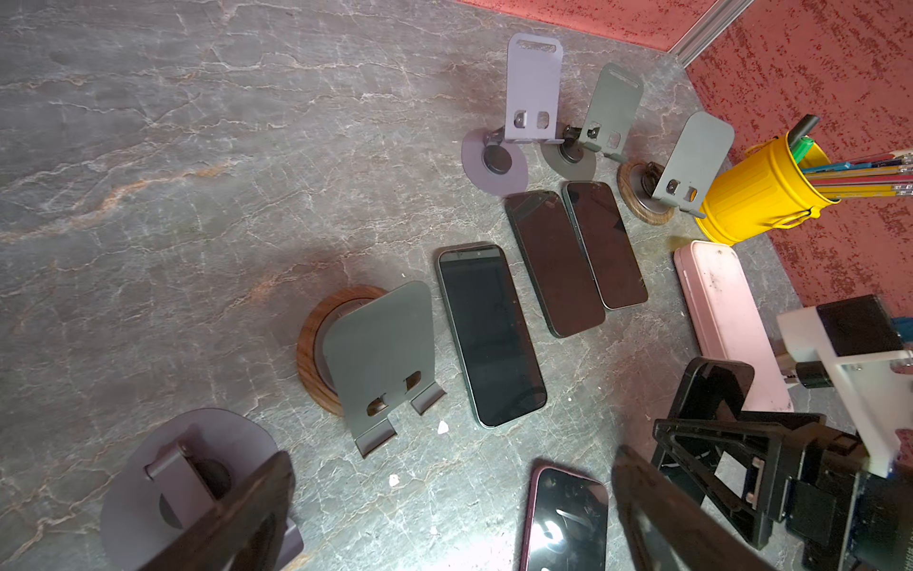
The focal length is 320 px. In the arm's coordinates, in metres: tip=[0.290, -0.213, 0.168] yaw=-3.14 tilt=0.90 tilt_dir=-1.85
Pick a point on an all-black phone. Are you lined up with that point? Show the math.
All-black phone: pixel (537, 215)
Where the gripper would land if lowered straight down: (382, 445)
Error right in the picture: about 0.150 m
Error up in the picture: about 0.205 m
Picture right, in the arm's axes = (cos(yaw), sin(yaw)) = (cos(-3.14), sin(-3.14)) = (-1.000, -0.002)
Picture up, in the arm's axes = (-sin(yaw), cos(yaw)) = (0.002, -1.000)
Move = error right * picture right + error up * picture up = 0.150 * (-1.000, -0.002) + 0.205 * (0.002, -1.000) = (-0.150, -0.205) m
New position = tip + move = (0.290, -0.213) + (-0.150, -0.205) = (0.140, -0.418) m
Length of the move = sqrt((-0.150)^2 + (-0.205)^2) = 0.254 m
Lined up (within 0.02 m)? 0.254 >= 0.02, so no
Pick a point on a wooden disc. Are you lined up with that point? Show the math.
Wooden disc: pixel (321, 393)
Where the gripper would land if lowered straight down: (382, 445)
Error right in the picture: about -0.042 m
Error up in the picture: about 0.030 m
Picture right, in the arm's axes = (cos(yaw), sin(yaw)) = (cos(-3.14), sin(-3.14)) = (-1.000, -0.002)
Picture up, in the arm's axes = (-sin(yaw), cos(yaw)) = (0.002, -1.000)
Move = error right * picture right + error up * picture up = -0.042 * (-1.000, -0.002) + 0.030 * (0.002, -1.000) = (0.042, -0.030) m
New position = tip + move = (0.290, -0.213) + (0.042, -0.030) = (0.332, -0.243) m
Length of the move = sqrt(0.042^2 + (-0.030)^2) = 0.052 m
Lined up (within 0.02 m)? 0.052 >= 0.02, so no
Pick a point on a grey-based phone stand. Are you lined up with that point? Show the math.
Grey-based phone stand: pixel (207, 448)
Where the gripper would land if lowered straight down: (382, 445)
Error right in the picture: about -0.104 m
Error up in the picture: about -0.001 m
Picture right, in the arm's axes = (cos(yaw), sin(yaw)) = (cos(-3.14), sin(-3.14)) = (-1.000, -0.002)
Picture up, in the arm's axes = (-sin(yaw), cos(yaw)) = (0.002, -1.000)
Move = error right * picture right + error up * picture up = -0.104 * (-1.000, -0.002) + (-0.001) * (0.002, -1.000) = (0.104, 0.001) m
New position = tip + move = (0.290, -0.213) + (0.104, 0.001) = (0.394, -0.212) m
Length of the move = sqrt(0.104^2 + 0.001^2) = 0.104 m
Lined up (within 0.02 m)? 0.104 >= 0.02, so no
